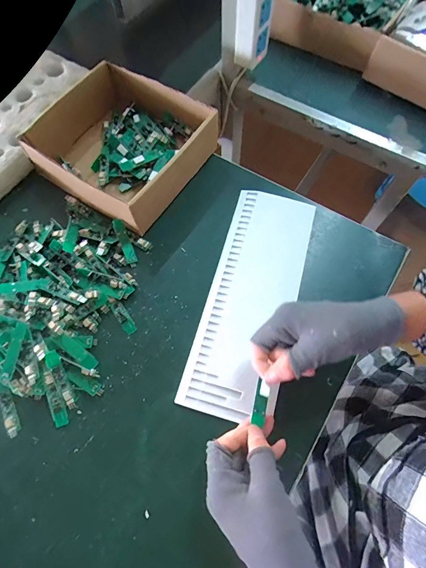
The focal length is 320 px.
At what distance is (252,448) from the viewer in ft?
0.978

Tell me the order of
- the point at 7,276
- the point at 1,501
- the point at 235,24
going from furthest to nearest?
the point at 235,24 > the point at 7,276 > the point at 1,501

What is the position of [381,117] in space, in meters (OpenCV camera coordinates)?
(0.271, -0.268, 0.520)

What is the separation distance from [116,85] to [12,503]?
583mm

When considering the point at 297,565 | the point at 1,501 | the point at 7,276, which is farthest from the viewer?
the point at 7,276

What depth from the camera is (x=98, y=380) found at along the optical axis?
0.372 m

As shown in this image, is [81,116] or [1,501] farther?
[81,116]

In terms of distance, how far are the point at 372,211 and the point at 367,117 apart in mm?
188

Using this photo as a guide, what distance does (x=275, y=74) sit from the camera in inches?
21.92

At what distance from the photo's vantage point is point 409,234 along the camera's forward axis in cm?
130.6

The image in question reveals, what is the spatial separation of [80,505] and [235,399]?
192 mm

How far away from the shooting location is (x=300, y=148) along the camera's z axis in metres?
0.608

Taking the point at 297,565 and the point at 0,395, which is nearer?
the point at 297,565

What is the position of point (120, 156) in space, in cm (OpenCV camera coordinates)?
(-13.6, -18.7, 47.4)

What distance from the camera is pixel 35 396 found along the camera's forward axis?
0.363m

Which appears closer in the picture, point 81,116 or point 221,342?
point 221,342

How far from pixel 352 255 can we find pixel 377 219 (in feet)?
0.905

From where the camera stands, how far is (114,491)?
33.6 centimetres

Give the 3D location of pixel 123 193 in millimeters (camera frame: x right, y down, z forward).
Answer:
(-132, -134, 478)

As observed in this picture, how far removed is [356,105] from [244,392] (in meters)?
0.489

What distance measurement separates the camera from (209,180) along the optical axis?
486 millimetres

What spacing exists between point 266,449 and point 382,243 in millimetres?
308

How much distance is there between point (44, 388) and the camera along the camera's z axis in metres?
0.362
